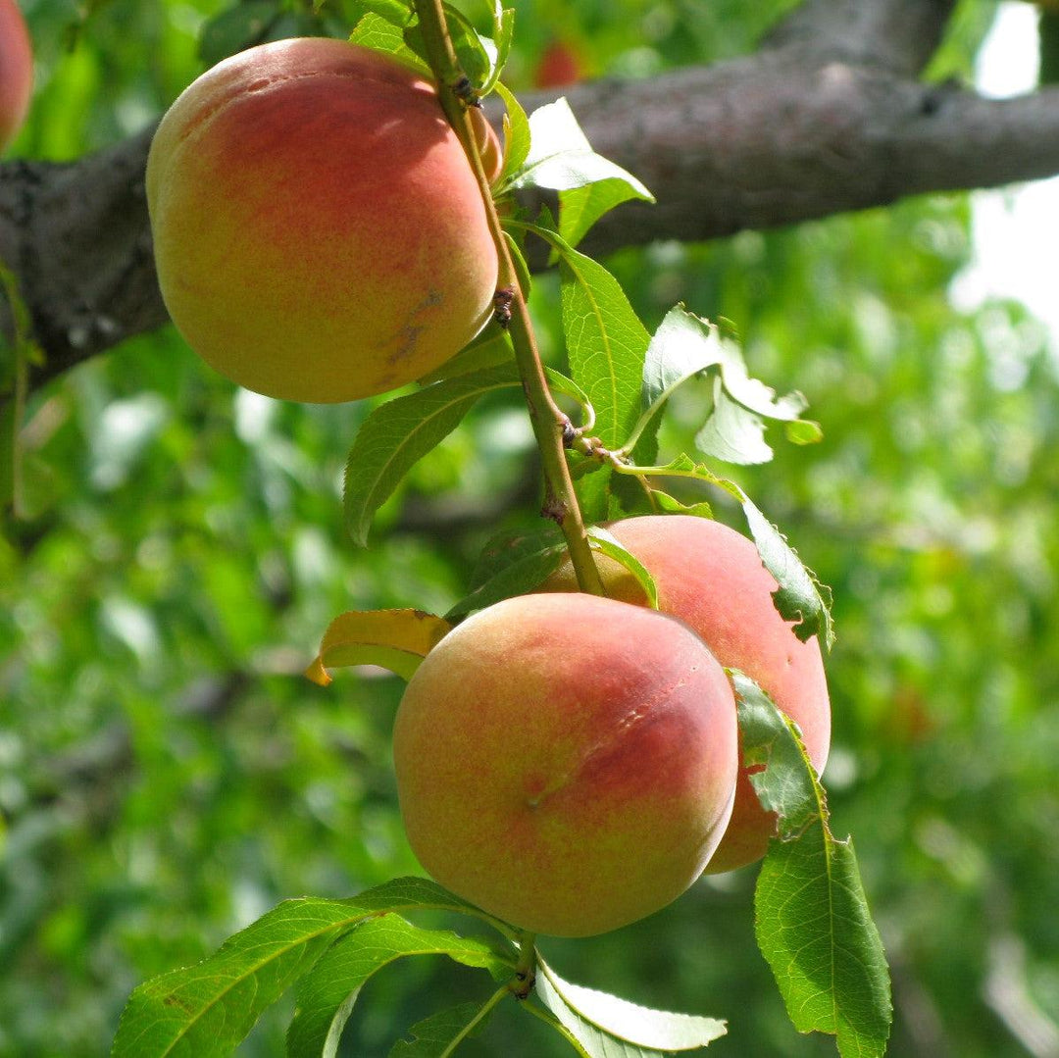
distance from camera to the peach @ (319, 223)? Reply in plain English. Answer: The distance from the camera to the peach @ (319, 223) is 376 mm.
Does the gap between the lens and the narrow pointed leaf @ (601, 341) exceed 770 mm? Answer yes or no. Answer: No.
Find the distance between the sunlit leaf @ (408, 439) and the camera. Reply in plain English. Answer: The camera's distance to the sunlit leaf @ (408, 439) comes out to 440 mm.
Camera distance of pixel (295, 63)? Reply in plain English. Answer: The camera is separated from pixel (295, 63) by 387 mm.
What's the spatial distance between pixel (295, 63) and the narrow pointed leaf @ (601, 341)? Reply in plain English. Answer: In the real scene, pixel (295, 63) and the narrow pointed leaf @ (601, 341) are separated by 102 mm, point to point.
